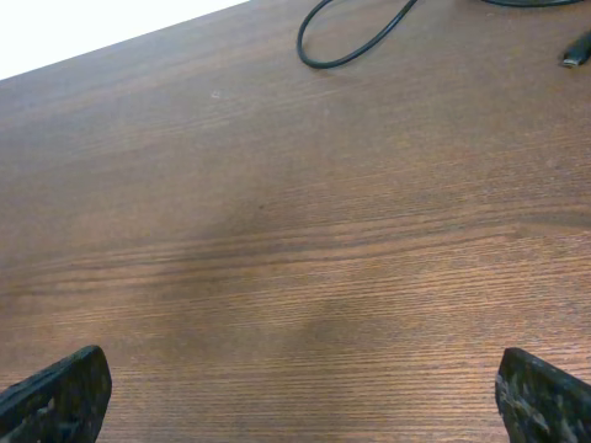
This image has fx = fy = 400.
[request] To reach the small plug at (580, 51), how far do I go left or right, up or down, forward or back?
[reply] right by 20.9 cm, up by 6.4 cm, forward by 25.8 cm
